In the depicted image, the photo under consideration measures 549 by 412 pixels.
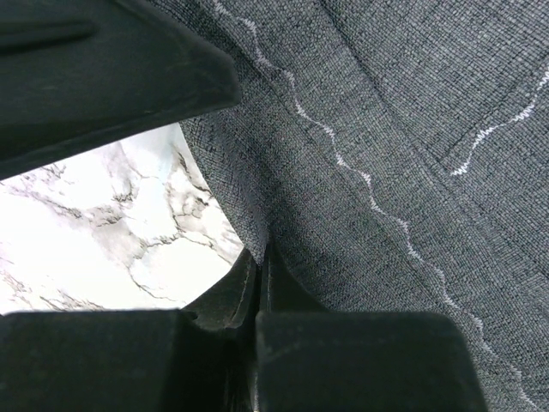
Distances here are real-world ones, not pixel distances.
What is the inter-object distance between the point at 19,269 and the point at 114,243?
128 millimetres

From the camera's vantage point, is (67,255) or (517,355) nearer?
(517,355)

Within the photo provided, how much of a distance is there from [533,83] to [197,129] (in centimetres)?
11.0

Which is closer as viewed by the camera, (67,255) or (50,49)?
(50,49)

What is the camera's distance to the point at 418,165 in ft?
0.387

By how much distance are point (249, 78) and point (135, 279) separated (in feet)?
0.492

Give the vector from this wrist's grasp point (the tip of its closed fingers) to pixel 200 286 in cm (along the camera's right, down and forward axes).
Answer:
(-3.8, 2.5, 4.3)

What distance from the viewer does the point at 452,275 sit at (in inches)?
4.98

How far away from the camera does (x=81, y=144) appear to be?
0.078 m

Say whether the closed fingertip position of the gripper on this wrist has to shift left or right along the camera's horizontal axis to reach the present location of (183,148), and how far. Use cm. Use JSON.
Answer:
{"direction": "left", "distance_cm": 3.9}

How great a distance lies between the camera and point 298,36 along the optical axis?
11.5 cm

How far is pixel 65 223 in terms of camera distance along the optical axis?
8.80 inches

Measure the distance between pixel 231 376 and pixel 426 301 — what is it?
0.342ft

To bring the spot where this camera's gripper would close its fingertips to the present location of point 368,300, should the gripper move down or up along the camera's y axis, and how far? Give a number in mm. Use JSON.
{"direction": "down", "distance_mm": 21}

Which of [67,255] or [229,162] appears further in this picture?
[67,255]

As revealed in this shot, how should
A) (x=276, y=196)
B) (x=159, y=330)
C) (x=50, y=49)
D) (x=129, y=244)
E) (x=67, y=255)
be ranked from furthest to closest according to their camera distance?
(x=67, y=255) > (x=129, y=244) > (x=276, y=196) > (x=50, y=49) > (x=159, y=330)

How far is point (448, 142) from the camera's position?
0.373 feet

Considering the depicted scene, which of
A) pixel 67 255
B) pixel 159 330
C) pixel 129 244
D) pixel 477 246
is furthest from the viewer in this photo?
pixel 67 255

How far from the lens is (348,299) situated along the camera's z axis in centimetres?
14.9

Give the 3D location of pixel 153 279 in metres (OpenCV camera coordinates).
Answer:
(-0.076, 0.044, 0.206)

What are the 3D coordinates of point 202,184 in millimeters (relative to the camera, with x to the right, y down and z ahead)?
(-37, -12, 166)

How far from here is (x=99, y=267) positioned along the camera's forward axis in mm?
225

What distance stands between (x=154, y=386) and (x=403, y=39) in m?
0.117

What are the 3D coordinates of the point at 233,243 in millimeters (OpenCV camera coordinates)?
(-22, 18, 171)

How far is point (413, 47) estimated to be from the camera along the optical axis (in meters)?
0.108

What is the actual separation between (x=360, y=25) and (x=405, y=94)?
27 mm

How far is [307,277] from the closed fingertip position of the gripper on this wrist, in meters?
0.024
